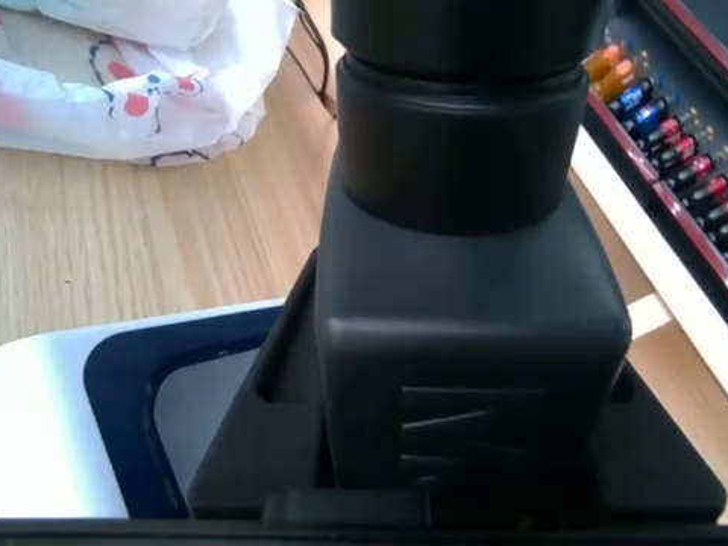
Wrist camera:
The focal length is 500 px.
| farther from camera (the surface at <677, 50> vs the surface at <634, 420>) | The surface at <677, 50> |
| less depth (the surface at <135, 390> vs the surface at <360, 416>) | The surface at <360, 416> |
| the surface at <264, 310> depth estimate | 15 cm |
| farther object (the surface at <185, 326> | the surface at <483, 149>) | The surface at <185, 326> |
